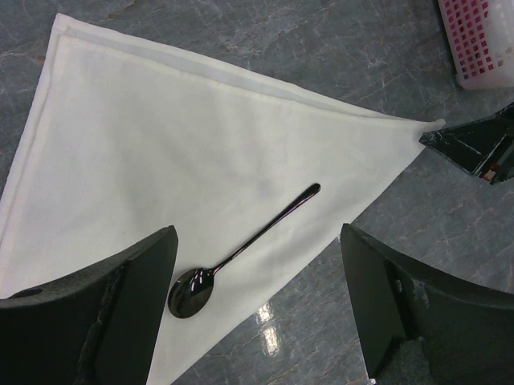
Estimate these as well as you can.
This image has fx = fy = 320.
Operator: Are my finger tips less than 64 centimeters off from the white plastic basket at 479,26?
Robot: yep
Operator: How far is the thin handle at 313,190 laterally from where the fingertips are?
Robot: 6.3 centimeters right to line up with the thin handle at 313,190.
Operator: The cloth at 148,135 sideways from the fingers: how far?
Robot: I'd say 10.8 centimeters left.
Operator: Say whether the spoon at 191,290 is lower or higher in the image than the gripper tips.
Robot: In the image, the spoon at 191,290 appears lower than the gripper tips.
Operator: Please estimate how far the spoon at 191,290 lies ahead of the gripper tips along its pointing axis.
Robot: Around 3.8 centimeters forward.
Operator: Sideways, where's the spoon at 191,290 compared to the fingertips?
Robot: From here, 6.5 centimeters left.
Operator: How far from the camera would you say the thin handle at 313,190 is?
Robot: It's 37.0 centimeters away.
